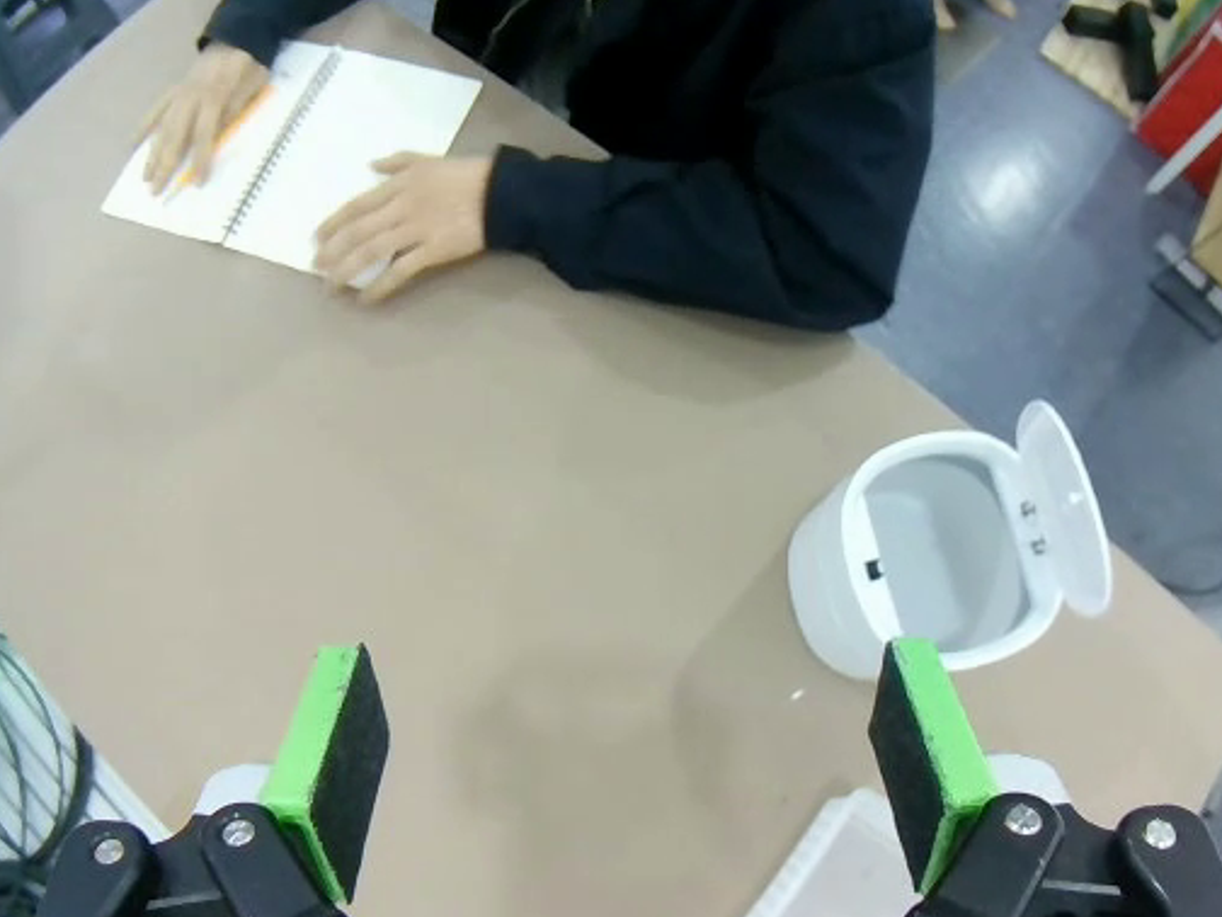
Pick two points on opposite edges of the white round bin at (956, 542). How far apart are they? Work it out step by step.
Physical size ~ 13.3 cm
Edge pixels: (911, 440), (978, 666)
Size in the image = sqrt((978 - 911)**2 + (666 - 440)**2) = 236 px
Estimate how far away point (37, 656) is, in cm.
50.1
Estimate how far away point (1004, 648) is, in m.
0.467
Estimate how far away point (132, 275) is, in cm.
59.1
